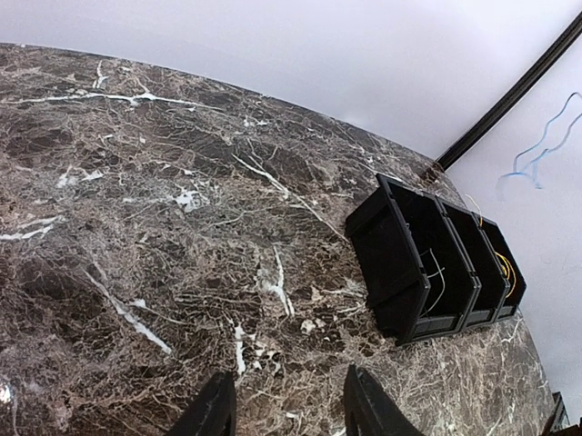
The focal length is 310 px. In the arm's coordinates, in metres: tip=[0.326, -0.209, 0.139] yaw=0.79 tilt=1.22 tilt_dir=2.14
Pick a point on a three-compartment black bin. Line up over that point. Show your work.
Three-compartment black bin: pixel (423, 285)
Where the gripper would land: (191, 413)
Offset right in the image ~ 0.170 m
Offset up in the image ~ 0.108 m
Image right, in the arm's axes = (cos(yaw), sin(yaw)) = (cos(0.79), sin(0.79)) = (0.704, 0.710)
Image up, in the arm's axes = (-sin(yaw), cos(yaw)) = (-0.710, 0.704)
Move = offset right * image right + offset up * image up = 0.170 * (0.704, 0.710) + 0.108 * (-0.710, 0.704) = (0.043, 0.197) m
Target = tip + move = (0.326, -0.209) + (0.043, 0.197) = (0.369, -0.012) m
Distance to move = sqrt(0.043**2 + 0.197**2) = 0.202 m
Lined up before moving (within 0.02 m)? 0.202 >= 0.02, so no
